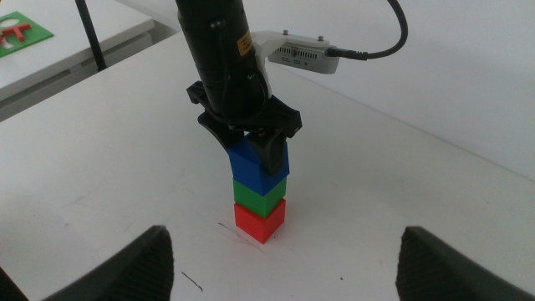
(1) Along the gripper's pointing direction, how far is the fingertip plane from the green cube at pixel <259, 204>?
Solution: 12.1 in
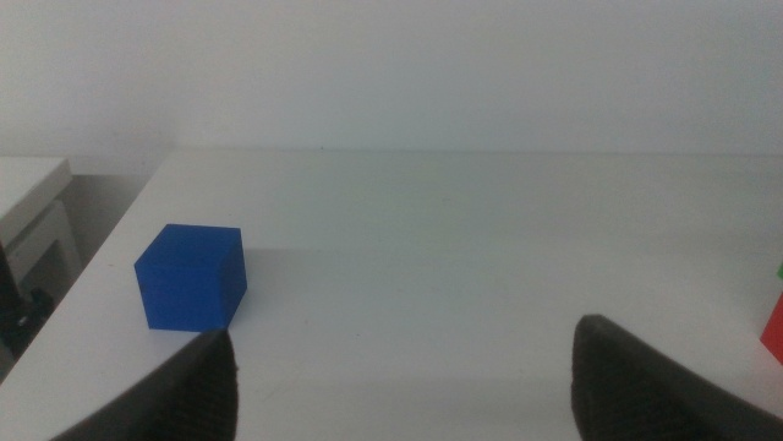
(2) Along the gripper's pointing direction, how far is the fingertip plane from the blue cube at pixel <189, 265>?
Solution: 8.2 in
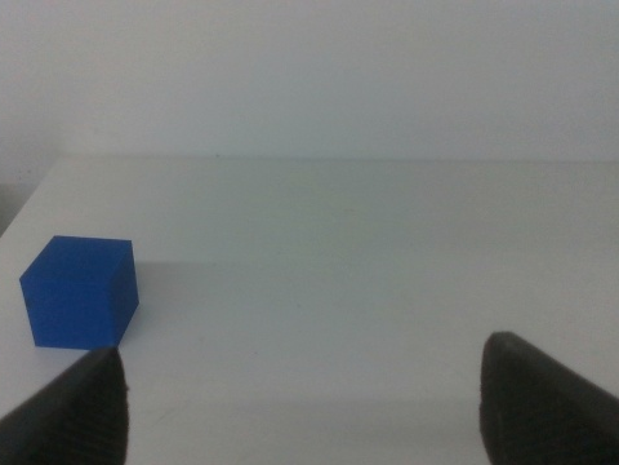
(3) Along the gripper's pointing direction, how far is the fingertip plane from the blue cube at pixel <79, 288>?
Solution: 8.2 in
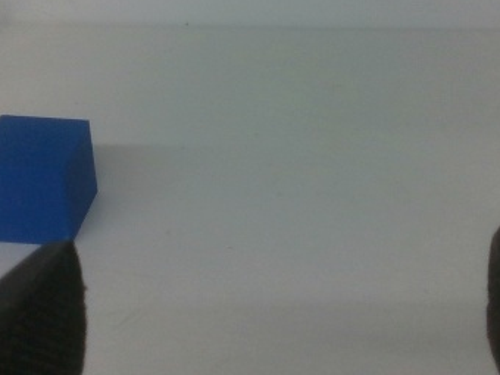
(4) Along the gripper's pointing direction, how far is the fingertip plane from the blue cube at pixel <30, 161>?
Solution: 8.4 in
